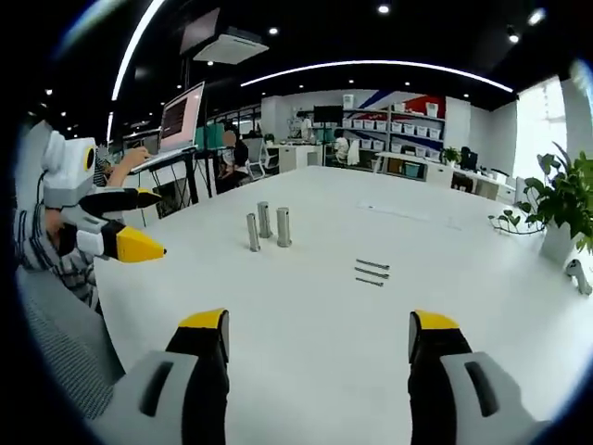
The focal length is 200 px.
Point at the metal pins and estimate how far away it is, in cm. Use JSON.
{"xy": [266, 227], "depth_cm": 35.9}
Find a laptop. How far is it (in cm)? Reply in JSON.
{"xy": [181, 115], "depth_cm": 54.2}
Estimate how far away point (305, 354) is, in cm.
15.8
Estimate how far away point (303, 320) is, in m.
0.197
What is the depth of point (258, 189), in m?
0.690
